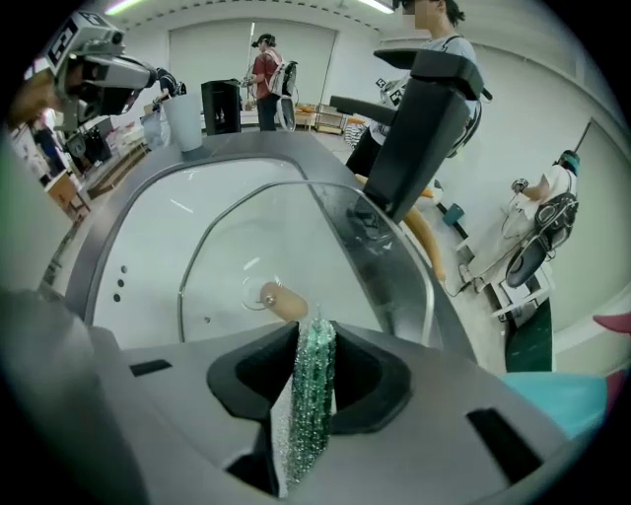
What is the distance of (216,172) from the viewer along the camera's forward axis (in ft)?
0.744

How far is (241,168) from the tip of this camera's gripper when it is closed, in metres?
0.276

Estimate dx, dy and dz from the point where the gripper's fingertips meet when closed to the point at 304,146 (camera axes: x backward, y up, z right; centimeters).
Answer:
(-19.3, 28.8, -2.0)

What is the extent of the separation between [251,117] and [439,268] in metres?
4.288

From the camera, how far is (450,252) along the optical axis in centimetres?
140.2

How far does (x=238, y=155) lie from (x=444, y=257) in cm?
193.3

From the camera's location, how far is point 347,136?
9.325ft

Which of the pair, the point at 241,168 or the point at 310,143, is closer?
the point at 241,168

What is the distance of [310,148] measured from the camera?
11.66 inches

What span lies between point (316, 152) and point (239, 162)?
0.534 ft

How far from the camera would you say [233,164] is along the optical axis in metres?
0.239

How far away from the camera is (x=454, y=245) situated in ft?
4.919

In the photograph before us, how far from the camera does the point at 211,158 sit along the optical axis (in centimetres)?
22.2

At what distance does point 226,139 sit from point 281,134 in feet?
0.473

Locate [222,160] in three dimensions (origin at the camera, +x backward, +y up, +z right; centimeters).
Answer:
(-23.4, 17.2, -18.1)

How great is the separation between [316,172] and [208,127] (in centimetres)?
286.7

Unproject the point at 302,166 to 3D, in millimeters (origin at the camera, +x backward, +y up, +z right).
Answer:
(-238, 145, -24)

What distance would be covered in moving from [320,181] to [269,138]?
22.7 cm

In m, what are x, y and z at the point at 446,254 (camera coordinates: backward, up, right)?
(-1.368, -0.068, 1.484)

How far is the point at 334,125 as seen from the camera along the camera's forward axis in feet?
10.410

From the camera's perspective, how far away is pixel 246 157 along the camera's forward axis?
0.814ft
